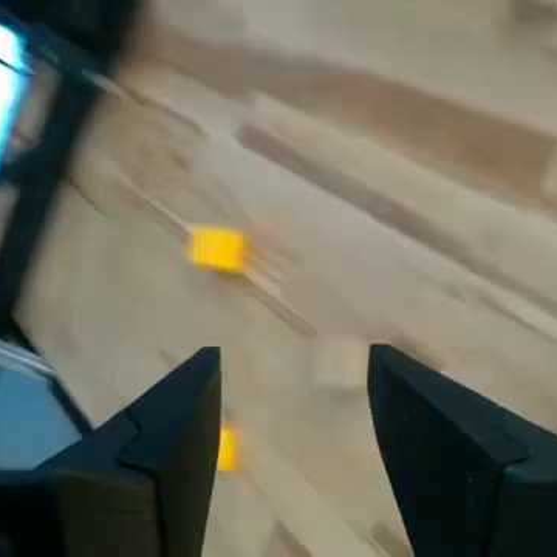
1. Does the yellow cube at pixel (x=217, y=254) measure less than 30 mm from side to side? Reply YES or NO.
NO
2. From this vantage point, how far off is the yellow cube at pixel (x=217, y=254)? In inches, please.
15.5
